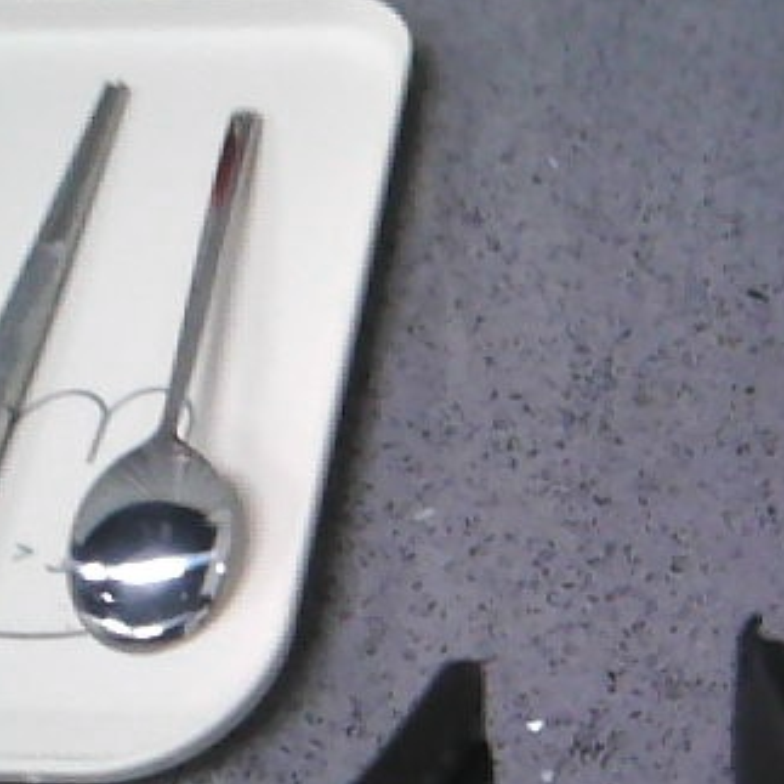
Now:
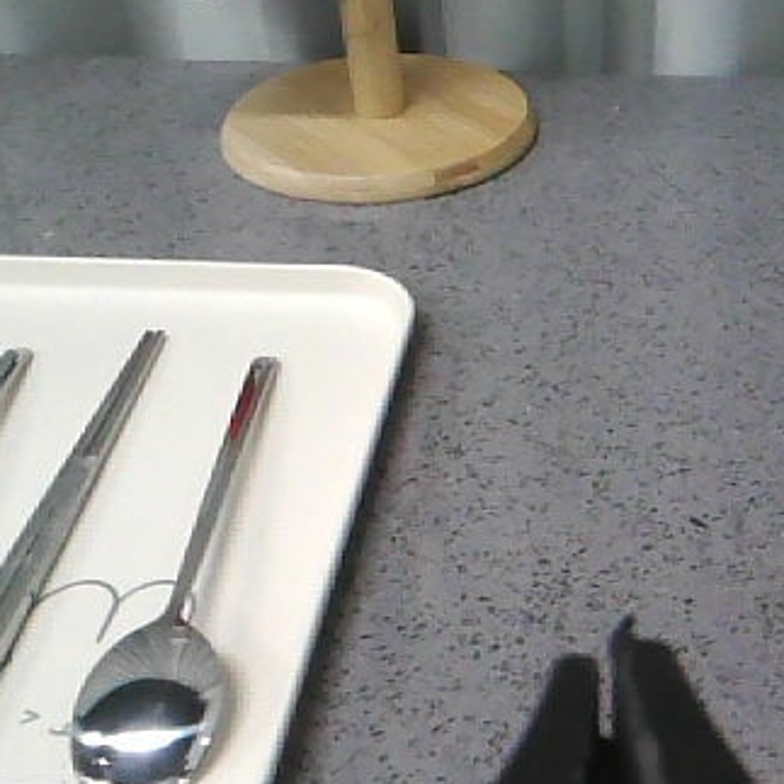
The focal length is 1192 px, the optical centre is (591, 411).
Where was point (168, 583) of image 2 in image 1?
[160, 391]
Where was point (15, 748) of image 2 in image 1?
[11, 589]
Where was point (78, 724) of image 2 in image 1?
[76, 557]
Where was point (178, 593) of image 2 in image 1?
[172, 403]
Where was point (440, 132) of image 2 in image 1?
out of view
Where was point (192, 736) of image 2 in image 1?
[205, 565]
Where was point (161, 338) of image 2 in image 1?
[123, 91]
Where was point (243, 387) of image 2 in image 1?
[223, 148]
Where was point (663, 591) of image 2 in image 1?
[721, 379]
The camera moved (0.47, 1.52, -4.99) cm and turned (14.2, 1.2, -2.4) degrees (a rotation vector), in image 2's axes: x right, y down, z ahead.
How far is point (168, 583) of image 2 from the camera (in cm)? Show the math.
In image 1: (160, 391)
Lens distortion: small
With the camera's turn undone = (160, 391) rotated by (-14.2, -1.2, 2.4) degrees = (115, 673)
Shift in y = 673 − 583 = 90 px
Pixels from centre = 673 − 411 = 262 px
Depth = (focal length × move down − pixels from centre × move ahead) ÷ shift = (1192 × 1.52 − 262 × (-4.99)) ÷ 90 = (1811.84 − (-1307.38)) ÷ 90 = 3119.22 ÷ 90 = 34.7 cm
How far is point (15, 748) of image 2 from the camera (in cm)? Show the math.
In image 1: (11, 589)
Lens distortion: small
With the camera's turn undone = (11, 589) rotated by (-14.2, -1.2, 2.4) degrees = (-76, 885)
Shift in y = 885 − 748 = 137 px
Pixels from centre = 885 − 411 = 474 px
Depth = (focal length × move down − pixels from centre × move ahead) ÷ shift = (1192 × 1.52 − 474 × (-4.99)) ÷ 137 = (1811.84 − (-2365.26)) ÷ 137 = 4177.1 ÷ 137 = 30.5 cm
